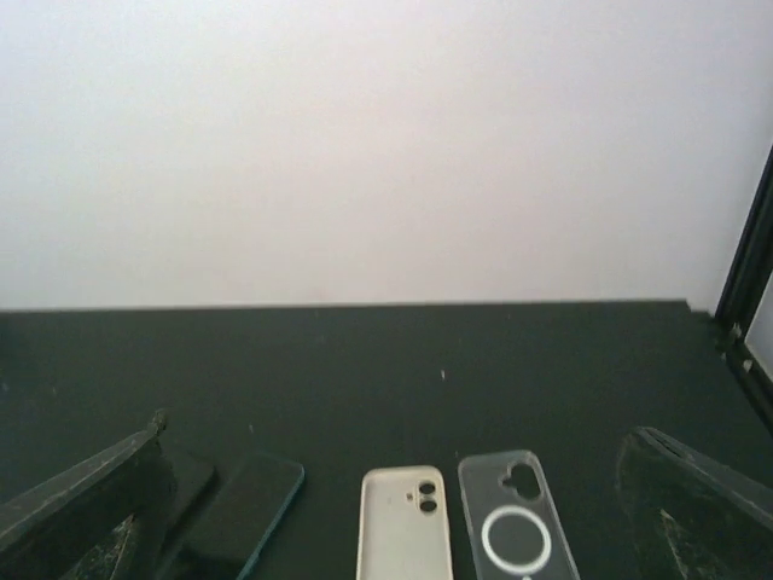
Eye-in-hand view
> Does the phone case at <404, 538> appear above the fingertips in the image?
No.
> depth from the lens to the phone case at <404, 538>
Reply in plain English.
The distance from the camera to the phone case at <404, 538> is 40.0 centimeters.
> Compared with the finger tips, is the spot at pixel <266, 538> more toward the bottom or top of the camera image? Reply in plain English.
The spot at pixel <266, 538> is closer to the bottom edge than the finger tips.
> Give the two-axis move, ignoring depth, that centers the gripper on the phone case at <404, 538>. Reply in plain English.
The lateral and vertical move bringing the gripper in line with the phone case at <404, 538> is 1.3 centimeters right and 29.2 centimeters down.
